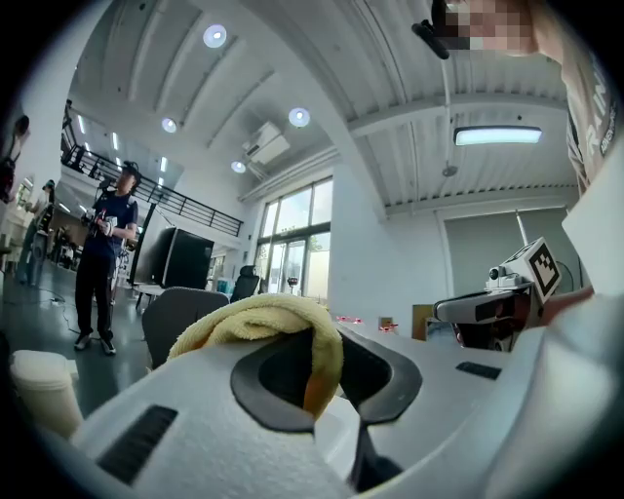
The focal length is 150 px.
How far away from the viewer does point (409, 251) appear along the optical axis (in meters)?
2.49

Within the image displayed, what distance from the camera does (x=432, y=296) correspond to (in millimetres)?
2064

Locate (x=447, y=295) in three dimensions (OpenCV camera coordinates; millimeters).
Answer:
(2164, 754, 1930)

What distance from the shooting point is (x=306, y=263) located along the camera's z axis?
3.91 metres

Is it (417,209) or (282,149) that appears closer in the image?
(417,209)

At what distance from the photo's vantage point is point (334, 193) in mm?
3826

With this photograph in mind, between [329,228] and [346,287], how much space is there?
1.64 metres

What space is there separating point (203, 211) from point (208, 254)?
16.442 feet

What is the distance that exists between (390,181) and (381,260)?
4.741 feet

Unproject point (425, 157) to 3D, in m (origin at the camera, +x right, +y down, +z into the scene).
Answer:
(1.468, -1.258, 1.531)

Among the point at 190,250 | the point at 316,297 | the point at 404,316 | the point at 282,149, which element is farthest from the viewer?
the point at 282,149

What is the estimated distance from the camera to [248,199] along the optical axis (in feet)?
19.70

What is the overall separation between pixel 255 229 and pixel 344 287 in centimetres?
413.9

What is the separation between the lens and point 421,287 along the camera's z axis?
7.244 feet

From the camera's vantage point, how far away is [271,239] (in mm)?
5056

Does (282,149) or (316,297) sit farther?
(282,149)

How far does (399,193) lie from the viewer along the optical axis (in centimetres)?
241.2

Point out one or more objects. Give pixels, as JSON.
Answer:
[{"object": "cloth", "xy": [263, 316]}]
